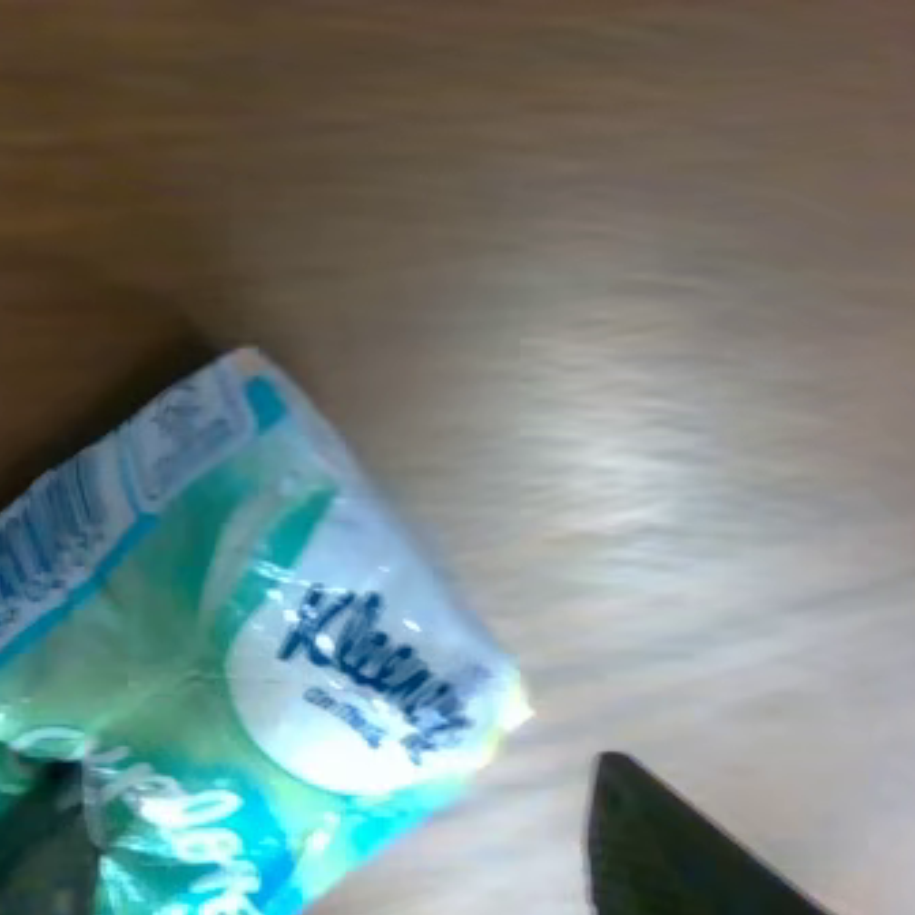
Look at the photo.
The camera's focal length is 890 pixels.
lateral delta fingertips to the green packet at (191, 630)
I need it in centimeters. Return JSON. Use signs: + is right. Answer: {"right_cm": -1.4}
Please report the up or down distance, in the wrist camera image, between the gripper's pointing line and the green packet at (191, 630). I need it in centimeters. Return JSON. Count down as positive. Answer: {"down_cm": -2.3}
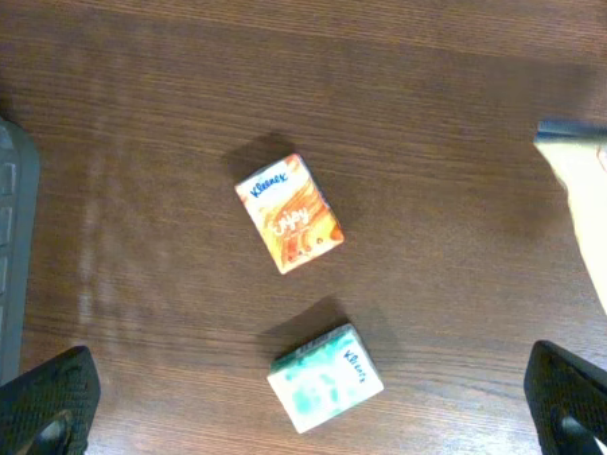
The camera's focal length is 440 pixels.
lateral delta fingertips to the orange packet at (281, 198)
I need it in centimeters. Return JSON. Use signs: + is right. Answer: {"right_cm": -2.4}
